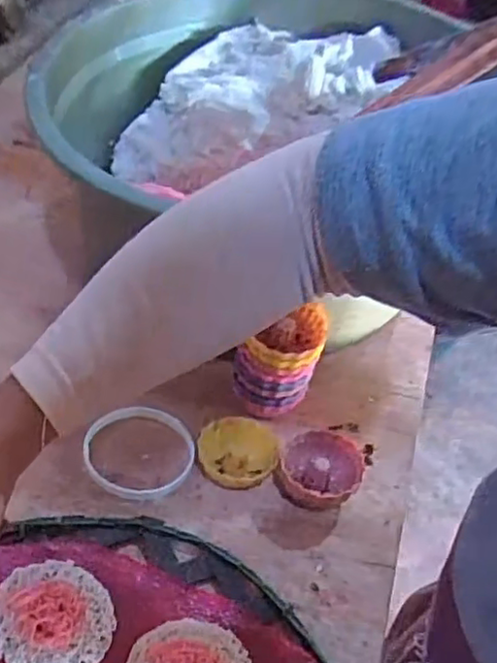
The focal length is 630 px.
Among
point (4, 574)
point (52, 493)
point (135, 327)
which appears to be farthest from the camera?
point (52, 493)

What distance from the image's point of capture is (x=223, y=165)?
662mm

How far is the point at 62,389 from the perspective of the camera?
296mm

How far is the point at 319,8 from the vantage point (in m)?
0.753

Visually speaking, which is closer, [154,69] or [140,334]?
[140,334]

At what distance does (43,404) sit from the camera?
295 millimetres

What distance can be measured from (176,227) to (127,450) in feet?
0.752

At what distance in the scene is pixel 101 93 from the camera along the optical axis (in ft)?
2.228

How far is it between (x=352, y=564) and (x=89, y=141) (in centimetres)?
48.8

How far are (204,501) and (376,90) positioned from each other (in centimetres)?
40.7

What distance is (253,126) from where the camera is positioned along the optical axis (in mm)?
660

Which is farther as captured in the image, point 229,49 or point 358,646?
point 229,49

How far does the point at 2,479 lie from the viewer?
287 millimetres

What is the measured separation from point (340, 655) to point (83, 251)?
452mm

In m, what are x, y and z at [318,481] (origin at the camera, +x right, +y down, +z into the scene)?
(0.053, 0.118, 0.493)

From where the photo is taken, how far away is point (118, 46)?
0.678 metres

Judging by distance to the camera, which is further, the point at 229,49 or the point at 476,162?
the point at 229,49

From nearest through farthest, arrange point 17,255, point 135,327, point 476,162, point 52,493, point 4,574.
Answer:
point 476,162 → point 135,327 → point 4,574 → point 52,493 → point 17,255

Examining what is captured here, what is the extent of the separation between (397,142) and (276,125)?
38.0 cm

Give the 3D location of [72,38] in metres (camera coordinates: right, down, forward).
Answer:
(-0.165, -0.257, 0.626)

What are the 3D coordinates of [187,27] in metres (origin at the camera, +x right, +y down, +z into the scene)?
(-0.071, -0.298, 0.730)

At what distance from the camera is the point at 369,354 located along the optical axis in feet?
2.027

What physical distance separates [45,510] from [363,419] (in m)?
0.277
